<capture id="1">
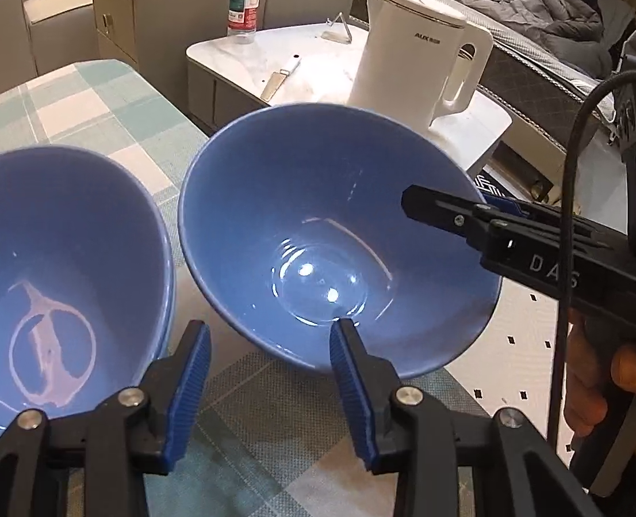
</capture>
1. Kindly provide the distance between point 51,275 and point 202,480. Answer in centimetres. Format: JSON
{"answer_cm": 14.4}
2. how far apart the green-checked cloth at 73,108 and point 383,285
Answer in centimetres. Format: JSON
{"answer_cm": 37.3}
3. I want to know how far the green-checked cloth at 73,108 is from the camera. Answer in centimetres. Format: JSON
{"answer_cm": 30.1}
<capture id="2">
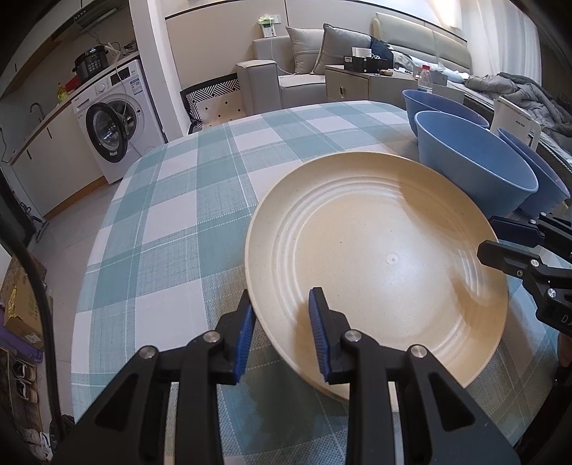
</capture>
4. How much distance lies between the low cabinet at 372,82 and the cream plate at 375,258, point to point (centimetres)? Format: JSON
{"answer_cm": 84.8}
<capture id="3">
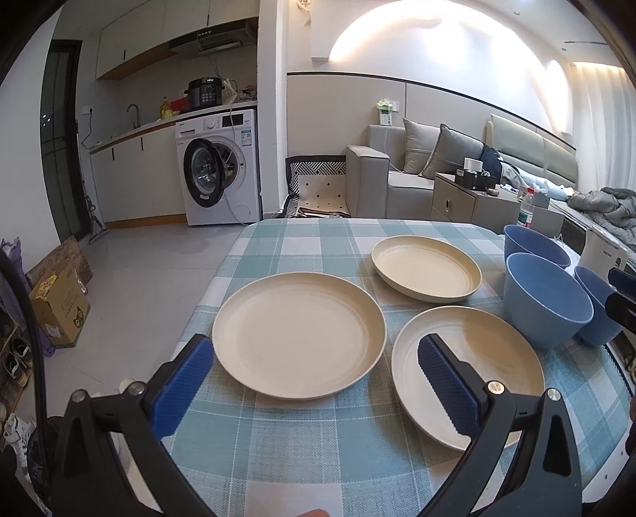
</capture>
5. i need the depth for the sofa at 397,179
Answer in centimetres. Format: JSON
{"answer_cm": 152.7}
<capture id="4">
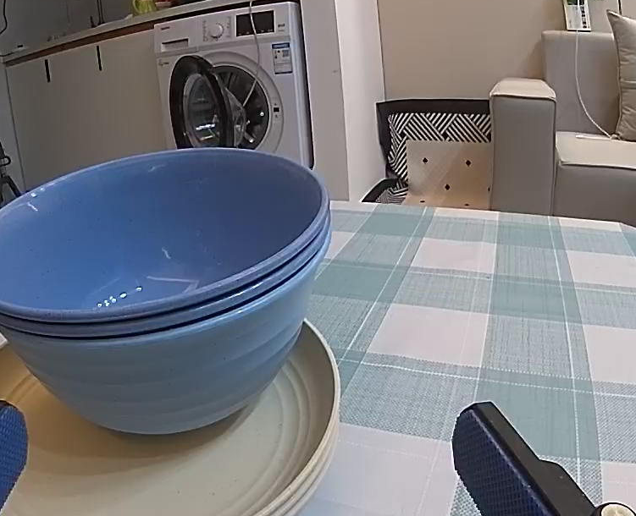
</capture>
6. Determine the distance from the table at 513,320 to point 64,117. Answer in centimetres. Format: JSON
{"answer_cm": 252.0}
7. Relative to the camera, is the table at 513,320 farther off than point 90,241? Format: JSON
{"answer": true}
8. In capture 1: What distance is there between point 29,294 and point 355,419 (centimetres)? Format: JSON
{"answer_cm": 19.3}
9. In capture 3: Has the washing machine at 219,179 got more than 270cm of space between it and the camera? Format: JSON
{"answer": false}
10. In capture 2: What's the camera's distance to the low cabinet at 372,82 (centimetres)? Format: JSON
{"answer_cm": 65.4}
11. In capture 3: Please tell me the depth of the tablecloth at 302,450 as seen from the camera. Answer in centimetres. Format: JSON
{"answer_cm": 16.5}
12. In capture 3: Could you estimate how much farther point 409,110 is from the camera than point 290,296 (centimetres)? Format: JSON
{"answer_cm": 140.4}
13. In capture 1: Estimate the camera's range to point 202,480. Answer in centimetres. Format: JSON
{"answer_cm": 15.4}
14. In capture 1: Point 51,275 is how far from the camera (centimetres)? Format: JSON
{"answer_cm": 16.2}
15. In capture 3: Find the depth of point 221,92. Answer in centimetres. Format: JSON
{"answer_cm": 141.7}
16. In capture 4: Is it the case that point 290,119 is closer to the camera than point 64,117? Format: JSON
{"answer": true}
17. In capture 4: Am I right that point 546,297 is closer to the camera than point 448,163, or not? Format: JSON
{"answer": true}
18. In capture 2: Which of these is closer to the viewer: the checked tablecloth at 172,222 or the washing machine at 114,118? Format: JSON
{"answer": "checked tablecloth"}
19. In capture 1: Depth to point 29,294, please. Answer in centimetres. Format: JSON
{"answer_cm": 15.6}
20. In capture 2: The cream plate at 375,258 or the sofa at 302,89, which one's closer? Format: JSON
{"answer": "cream plate"}
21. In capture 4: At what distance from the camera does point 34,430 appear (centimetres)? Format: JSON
{"answer_cm": 23.6}
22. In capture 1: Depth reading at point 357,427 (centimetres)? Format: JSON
{"answer_cm": 8.1}
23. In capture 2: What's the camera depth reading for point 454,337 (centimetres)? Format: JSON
{"answer_cm": 10.2}
